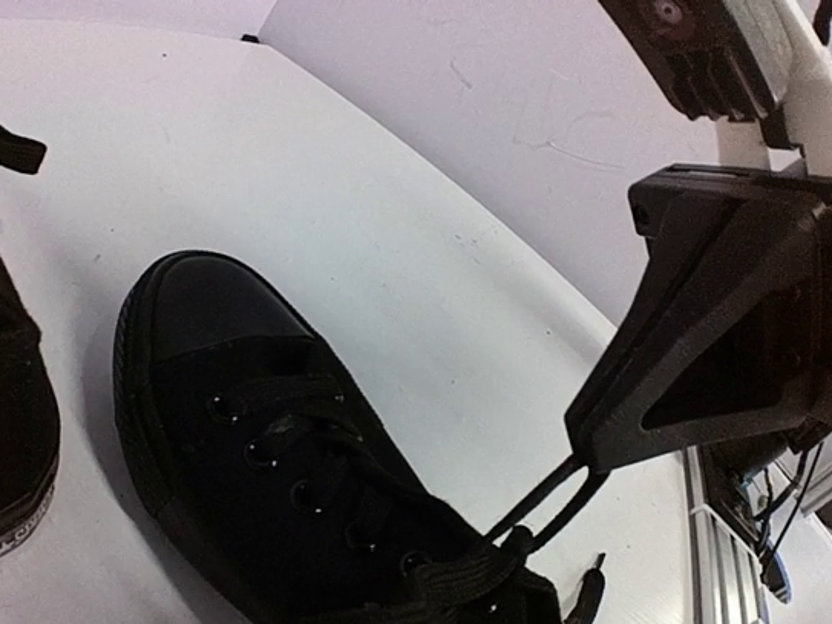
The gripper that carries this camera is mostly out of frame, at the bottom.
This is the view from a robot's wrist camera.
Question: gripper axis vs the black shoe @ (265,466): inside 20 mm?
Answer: No.

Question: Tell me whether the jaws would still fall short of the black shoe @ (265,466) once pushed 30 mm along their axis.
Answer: Yes.

